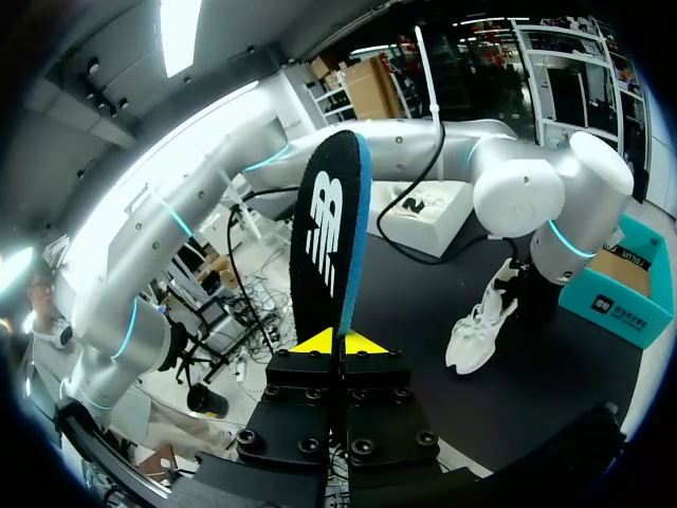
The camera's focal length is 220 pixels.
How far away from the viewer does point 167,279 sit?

Approximately 1.60 meters.

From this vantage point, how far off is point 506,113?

Approximately 2.38 meters.

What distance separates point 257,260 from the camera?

Approximately 2.92 meters.

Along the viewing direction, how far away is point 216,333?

Approximately 1.63 meters.

